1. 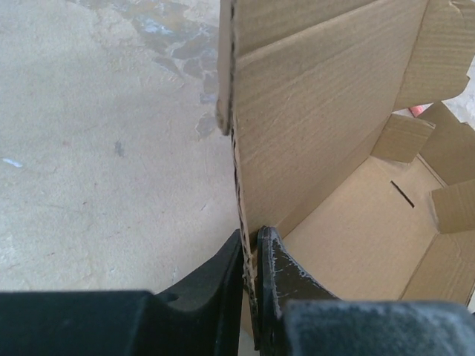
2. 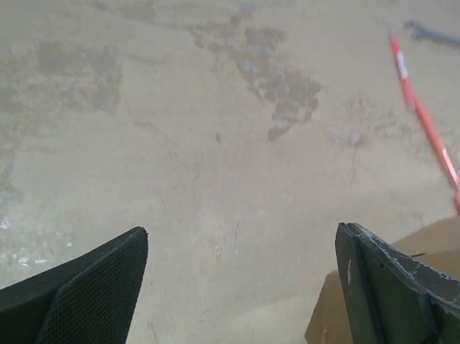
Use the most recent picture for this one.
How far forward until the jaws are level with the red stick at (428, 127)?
Estimated 0.273 meters.
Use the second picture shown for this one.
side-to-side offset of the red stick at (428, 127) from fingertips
Around 0.214 meters to the right.
